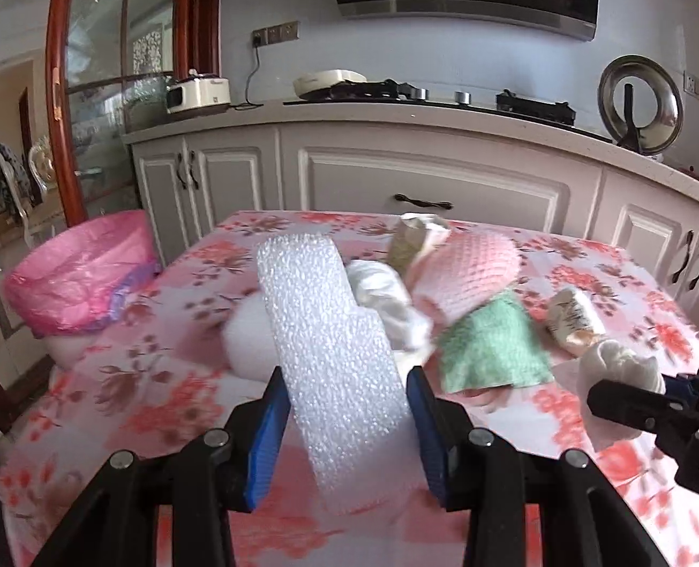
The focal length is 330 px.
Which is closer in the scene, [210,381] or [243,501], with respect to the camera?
[243,501]

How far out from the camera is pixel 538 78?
0.84 meters

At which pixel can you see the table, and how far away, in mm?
(137, 371), 257 mm

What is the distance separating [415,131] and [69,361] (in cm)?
69.1

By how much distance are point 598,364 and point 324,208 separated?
741 mm

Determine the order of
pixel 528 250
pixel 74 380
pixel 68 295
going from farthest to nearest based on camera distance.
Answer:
pixel 528 250, pixel 68 295, pixel 74 380

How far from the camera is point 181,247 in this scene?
1162 millimetres

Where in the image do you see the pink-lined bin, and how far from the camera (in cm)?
[83, 275], 28.3 cm

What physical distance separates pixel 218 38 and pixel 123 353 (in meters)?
1.66

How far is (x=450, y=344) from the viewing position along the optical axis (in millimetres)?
257

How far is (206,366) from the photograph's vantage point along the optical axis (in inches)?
10.56

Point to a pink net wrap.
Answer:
[469,269]

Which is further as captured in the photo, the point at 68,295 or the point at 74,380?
the point at 68,295

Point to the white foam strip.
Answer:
(330, 350)

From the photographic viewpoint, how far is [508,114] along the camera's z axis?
55.2 cm

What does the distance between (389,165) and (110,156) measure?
4.084 ft

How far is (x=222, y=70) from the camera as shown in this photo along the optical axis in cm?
131.5

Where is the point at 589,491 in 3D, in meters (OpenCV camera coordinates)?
(0.055, 0.047, 0.049)

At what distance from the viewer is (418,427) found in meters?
0.09

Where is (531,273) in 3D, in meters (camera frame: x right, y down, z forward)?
(0.250, -0.015, 0.407)

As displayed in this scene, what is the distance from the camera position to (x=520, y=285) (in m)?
0.38
